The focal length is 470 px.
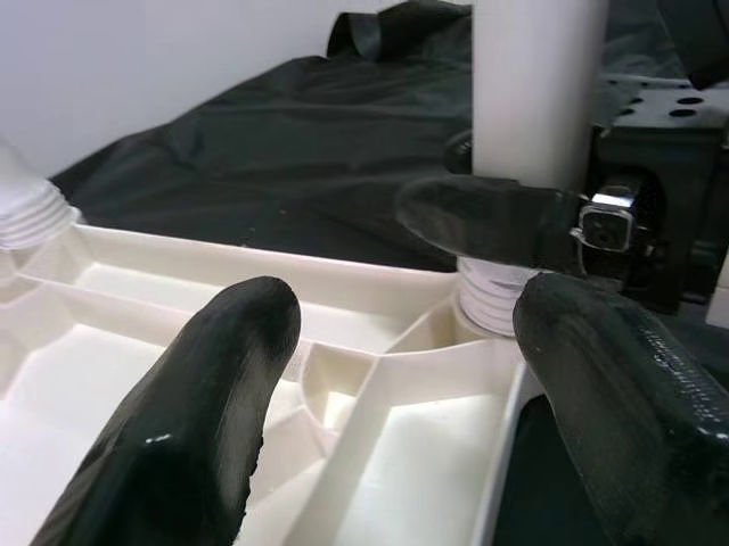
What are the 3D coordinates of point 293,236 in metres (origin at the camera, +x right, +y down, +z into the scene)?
(-0.056, -0.024, 0.334)

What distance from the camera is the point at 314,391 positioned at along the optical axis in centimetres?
20.1

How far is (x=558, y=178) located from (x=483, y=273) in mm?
47

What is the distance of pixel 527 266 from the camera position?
15.0 cm

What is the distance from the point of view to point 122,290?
0.303 m

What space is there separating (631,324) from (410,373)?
0.428 ft

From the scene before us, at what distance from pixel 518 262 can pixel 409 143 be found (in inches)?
11.73

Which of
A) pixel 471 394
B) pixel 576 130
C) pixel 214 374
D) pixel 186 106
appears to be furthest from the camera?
pixel 186 106

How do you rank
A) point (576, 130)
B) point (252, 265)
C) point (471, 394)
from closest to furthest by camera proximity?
point (576, 130)
point (471, 394)
point (252, 265)

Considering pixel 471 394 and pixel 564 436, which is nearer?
pixel 564 436

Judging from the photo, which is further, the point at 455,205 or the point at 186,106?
the point at 186,106

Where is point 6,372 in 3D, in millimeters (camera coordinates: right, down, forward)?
(-207, 58, 264)

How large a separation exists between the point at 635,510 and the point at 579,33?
11.6cm

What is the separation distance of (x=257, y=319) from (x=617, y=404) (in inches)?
2.31

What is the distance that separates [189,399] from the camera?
6.1cm

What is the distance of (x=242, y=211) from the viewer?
37.6cm

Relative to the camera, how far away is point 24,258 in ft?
0.972

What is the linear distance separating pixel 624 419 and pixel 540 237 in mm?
84

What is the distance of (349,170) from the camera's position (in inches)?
15.86

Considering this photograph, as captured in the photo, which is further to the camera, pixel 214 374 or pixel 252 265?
pixel 252 265

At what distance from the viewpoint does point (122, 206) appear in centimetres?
42.0

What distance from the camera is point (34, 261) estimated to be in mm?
297

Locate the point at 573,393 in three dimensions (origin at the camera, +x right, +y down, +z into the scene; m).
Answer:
(0.034, 0.021, 0.080)
